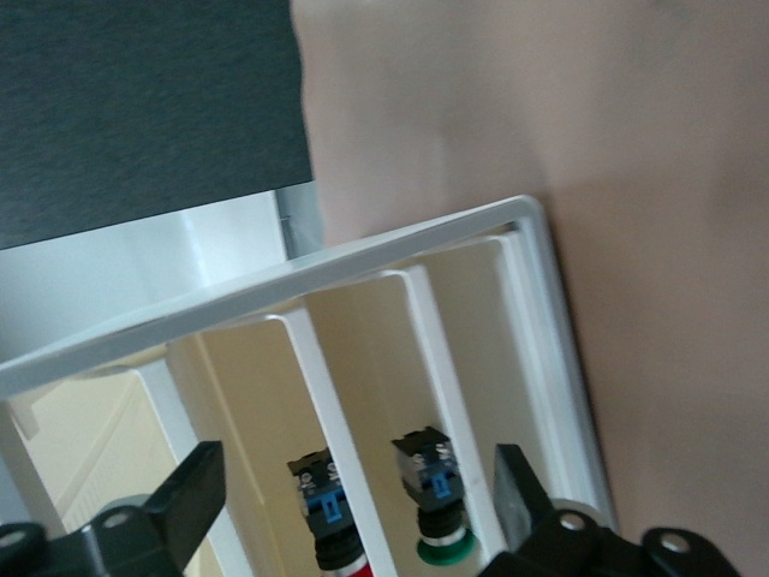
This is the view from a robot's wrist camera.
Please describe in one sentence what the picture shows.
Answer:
The picture shows a dark gripper above a pale, divided tray holding black switch components with coloured ends, beside a plain beige-pink surface and a dark panel.
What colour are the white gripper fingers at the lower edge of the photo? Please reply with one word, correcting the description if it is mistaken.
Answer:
Black
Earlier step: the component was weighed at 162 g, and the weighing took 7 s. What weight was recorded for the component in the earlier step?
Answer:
The recorded weight was 162 g.
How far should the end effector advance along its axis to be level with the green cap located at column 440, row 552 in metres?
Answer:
0.118 meters.
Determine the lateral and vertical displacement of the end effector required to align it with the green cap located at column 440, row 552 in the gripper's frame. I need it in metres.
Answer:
Right by 0.043 meters / down by 0.112 meters.
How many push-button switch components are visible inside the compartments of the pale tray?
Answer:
Two components
